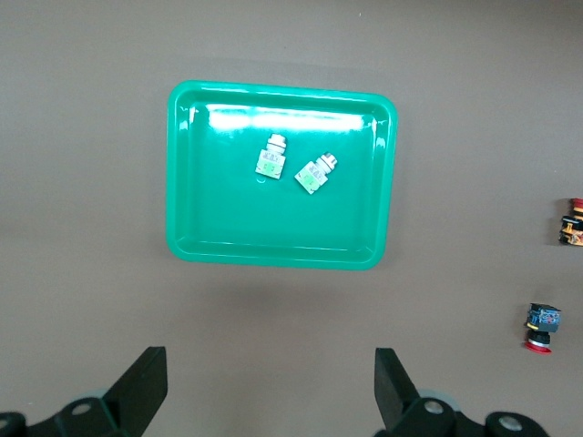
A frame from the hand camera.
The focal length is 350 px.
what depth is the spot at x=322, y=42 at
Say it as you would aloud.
Five hundred twenty-one millimetres
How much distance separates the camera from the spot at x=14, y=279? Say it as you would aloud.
Five hundred sixty millimetres
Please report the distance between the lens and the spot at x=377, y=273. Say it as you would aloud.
Five hundred seventy-nine millimetres
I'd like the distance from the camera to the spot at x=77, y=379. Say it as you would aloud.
Five hundred ninety millimetres
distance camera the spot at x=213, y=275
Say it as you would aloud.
Five hundred seventy millimetres
